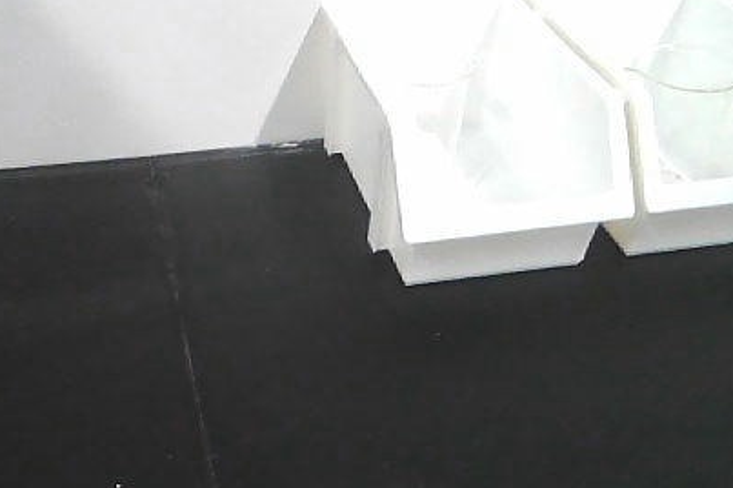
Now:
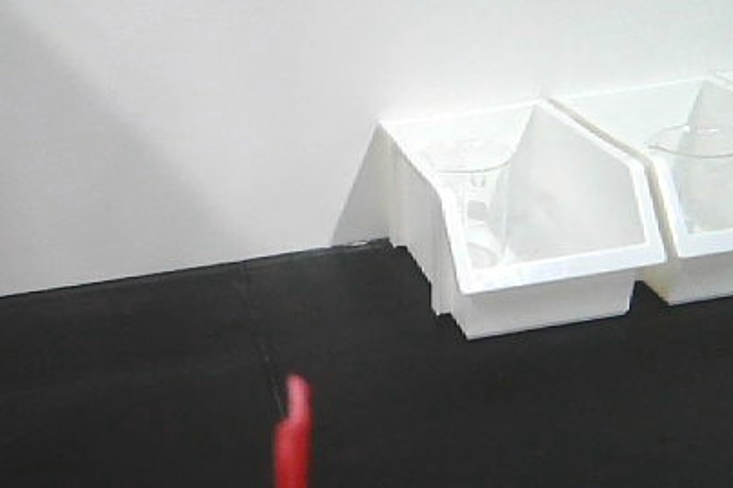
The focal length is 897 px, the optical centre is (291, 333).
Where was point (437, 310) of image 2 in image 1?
[374, 245]
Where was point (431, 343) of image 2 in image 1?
[365, 287]
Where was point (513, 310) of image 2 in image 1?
[460, 257]
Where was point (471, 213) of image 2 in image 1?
[421, 126]
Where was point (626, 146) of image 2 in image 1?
[602, 68]
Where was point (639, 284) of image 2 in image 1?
[599, 231]
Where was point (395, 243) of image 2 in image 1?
[330, 149]
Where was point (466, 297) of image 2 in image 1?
[409, 245]
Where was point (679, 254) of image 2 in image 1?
[648, 208]
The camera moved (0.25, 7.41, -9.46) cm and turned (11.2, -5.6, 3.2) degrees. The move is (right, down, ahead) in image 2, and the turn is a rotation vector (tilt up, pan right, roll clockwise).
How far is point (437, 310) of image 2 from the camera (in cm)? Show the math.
In image 1: (374, 245)
Lens distortion: small
Without the rotation = (374, 245) rotated by (-11.2, 5.6, -3.2) degrees = (463, 414)
Disparity in y = 414 - 310 = 104 px
Pixels from centre = 414 - 333 = 81 px
Depth = (focal length * move down - pixels from centre * move ahead) / disparity = (897 * 7.41 - 81 * (-9.46)) / 104 = (6646.77 - (-766.26)) / 104 = 7413.03 / 104 = 71.3 cm
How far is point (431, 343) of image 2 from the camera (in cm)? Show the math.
In image 1: (365, 287)
Lens distortion: small
Without the rotation = (365, 287) rotated by (-11.2, 5.6, -3.2) degrees = (458, 457)
Disparity in y = 457 - 343 = 114 px
Pixels from centre = 457 - 333 = 124 px
Depth = (focal length * move down - pixels from centre * move ahead) / disparity = (897 * 7.41 - 124 * (-9.46)) / 114 = (6646.77 - (-1173.04)) / 114 = 7819.81 / 114 = 68.6 cm
